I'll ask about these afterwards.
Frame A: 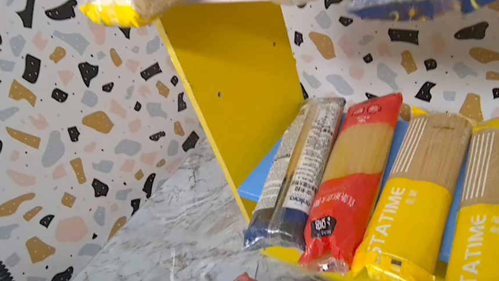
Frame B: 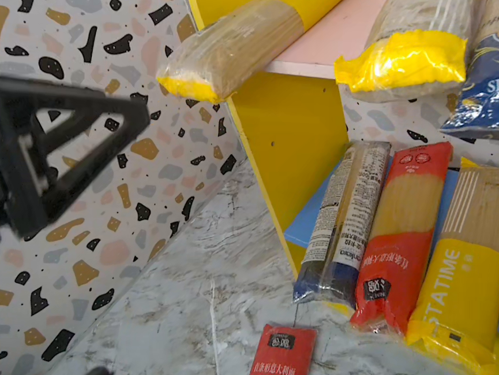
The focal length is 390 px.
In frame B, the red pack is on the right.
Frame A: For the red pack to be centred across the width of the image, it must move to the left.
